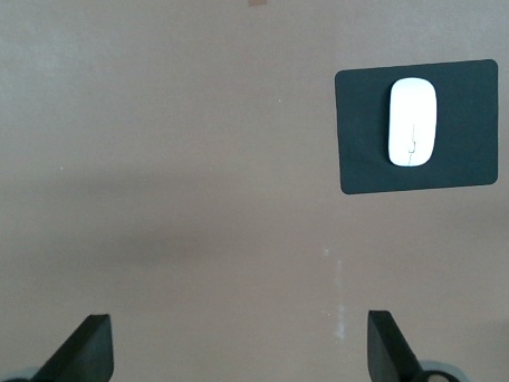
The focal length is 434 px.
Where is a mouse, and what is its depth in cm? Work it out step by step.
Pixel: (411, 121)
Opposite edges: (410, 166), (414, 77)
Span in pixels = √((414 - 410)² + (166 - 77)²) = 89 px
Actual span ≈ 11.2 cm
Depth = focal length · actual span / span in pixels = 434 · 11.2 / 89 = 54.6 cm
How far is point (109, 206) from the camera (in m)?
0.591
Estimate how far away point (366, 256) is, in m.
0.591
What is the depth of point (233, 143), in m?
0.570
